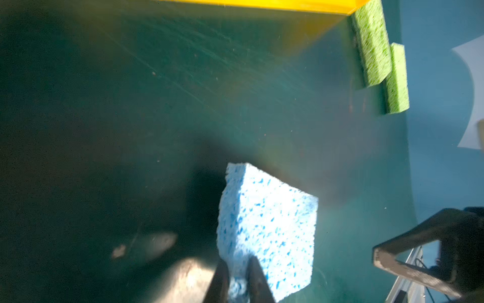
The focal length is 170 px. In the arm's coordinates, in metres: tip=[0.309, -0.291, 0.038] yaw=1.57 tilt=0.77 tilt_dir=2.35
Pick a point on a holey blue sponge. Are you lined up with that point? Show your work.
Holey blue sponge: pixel (268, 212)
Spot straight below the gripper: (211, 246)
Error right in the image: about 0.020 m
Error up in the image: about 0.025 m
Image right, in the arm's axes = (cos(yaw), sin(yaw)) = (cos(1.57), sin(1.57)) = (0.001, 1.000)
Image up, in the arm's axes = (-sin(yaw), cos(yaw)) = (-1.000, 0.001)
Move = error right * image right + error up * image up = 0.020 * (0.001, 1.000) + 0.025 * (-1.000, 0.001) = (-0.025, 0.020) m
Target = tip + move = (0.309, -0.291) + (-0.025, 0.020) = (0.284, -0.271) m
Length of the move = sqrt((-0.025)^2 + 0.020^2) = 0.032 m
Lined up (within 0.02 m)? 0.032 >= 0.02, so no
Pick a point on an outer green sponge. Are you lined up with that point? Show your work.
Outer green sponge: pixel (397, 89)
Spot straight below the gripper: (211, 246)
Error right in the image: about 0.349 m
Error up in the image: about 0.189 m
Image right, in the arm's axes = (cos(yaw), sin(yaw)) = (cos(1.57), sin(1.57)) = (0.001, 1.000)
Image up, in the arm's axes = (-sin(yaw), cos(yaw)) = (-1.000, 0.001)
Move = error right * image right + error up * image up = 0.349 * (0.001, 1.000) + 0.189 * (-1.000, 0.001) = (-0.189, 0.349) m
Target = tip + move = (0.309, -0.291) + (-0.189, 0.349) = (0.120, 0.058) m
Length of the move = sqrt((-0.189)^2 + 0.349^2) = 0.397 m
Lined up (within 0.02 m)? 0.397 >= 0.02, so no
